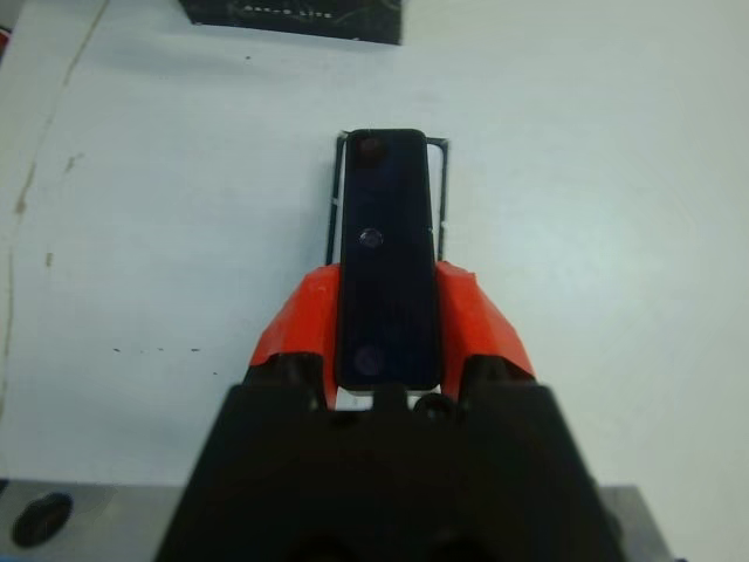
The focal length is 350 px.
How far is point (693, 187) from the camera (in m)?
0.167
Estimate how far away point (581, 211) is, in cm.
16.5
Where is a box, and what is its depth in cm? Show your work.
Position in the image: (368, 20)
Endpoints: (192, 22), (400, 22)
Apparent size = 400 - 192 = 208 px
Physical size ≈ 10.5 cm
Depth = focal length · physical size / apparent size = 350 · 10.5 / 208 = 17.7 cm
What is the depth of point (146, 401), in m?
0.154
